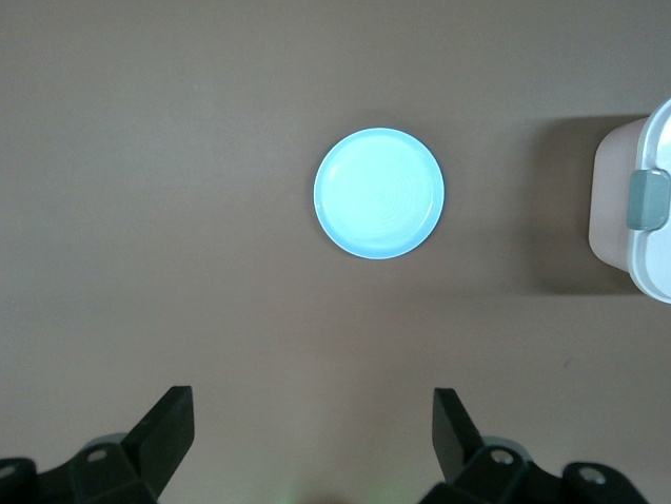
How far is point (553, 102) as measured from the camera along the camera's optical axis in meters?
0.569

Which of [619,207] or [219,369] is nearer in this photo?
[619,207]

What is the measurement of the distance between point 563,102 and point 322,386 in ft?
1.810

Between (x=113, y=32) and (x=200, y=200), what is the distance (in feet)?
0.875

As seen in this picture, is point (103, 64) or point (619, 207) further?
point (103, 64)

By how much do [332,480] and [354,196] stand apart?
1.557ft

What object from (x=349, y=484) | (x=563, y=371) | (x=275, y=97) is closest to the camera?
(x=275, y=97)

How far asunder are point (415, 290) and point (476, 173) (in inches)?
7.63

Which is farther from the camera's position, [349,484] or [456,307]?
[349,484]

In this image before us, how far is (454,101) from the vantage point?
0.577 m

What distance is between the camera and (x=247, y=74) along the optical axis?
0.586 metres

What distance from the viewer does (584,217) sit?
59.2 centimetres

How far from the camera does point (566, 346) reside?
0.623 m

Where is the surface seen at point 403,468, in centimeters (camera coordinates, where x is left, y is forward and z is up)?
(-11.4, 67.1, -36.1)

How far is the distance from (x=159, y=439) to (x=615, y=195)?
56.8 centimetres

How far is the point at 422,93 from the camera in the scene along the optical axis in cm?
57.7

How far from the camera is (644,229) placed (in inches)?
17.30

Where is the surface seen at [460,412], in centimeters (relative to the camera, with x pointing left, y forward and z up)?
(-4.0, 12.9, -5.2)

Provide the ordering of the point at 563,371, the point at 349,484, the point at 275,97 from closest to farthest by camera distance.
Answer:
1. the point at 275,97
2. the point at 563,371
3. the point at 349,484

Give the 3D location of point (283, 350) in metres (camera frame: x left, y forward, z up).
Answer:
(0.082, 0.649, -0.157)

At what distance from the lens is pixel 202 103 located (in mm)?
595

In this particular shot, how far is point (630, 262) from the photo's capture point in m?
0.459

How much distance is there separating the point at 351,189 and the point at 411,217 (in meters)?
0.097
